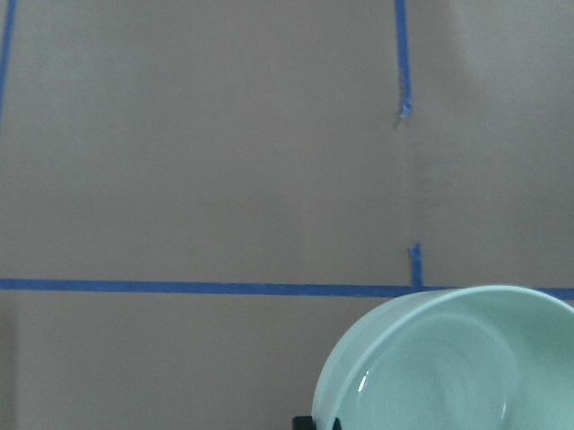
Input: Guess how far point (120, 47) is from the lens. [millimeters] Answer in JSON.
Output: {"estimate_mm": 393}
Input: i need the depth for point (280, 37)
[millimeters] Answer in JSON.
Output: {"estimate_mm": 388}
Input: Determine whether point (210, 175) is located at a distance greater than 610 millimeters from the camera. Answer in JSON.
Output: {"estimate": false}
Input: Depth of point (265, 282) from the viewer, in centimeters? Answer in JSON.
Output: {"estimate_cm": 35.2}
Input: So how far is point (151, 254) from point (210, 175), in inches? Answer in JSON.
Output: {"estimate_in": 3.4}
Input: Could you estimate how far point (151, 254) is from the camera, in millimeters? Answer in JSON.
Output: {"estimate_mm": 360}
